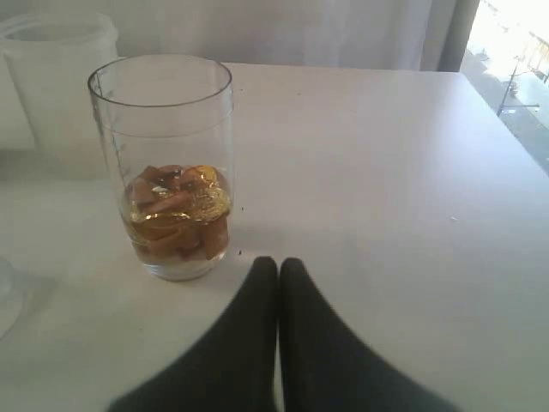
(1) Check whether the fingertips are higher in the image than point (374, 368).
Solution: Yep.
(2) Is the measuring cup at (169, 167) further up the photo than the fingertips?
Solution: Yep.
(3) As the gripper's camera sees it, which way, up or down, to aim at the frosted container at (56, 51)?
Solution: Up.
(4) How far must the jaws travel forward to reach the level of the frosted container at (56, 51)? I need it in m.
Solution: It's 0.276 m.
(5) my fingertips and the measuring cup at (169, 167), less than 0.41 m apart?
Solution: Yep
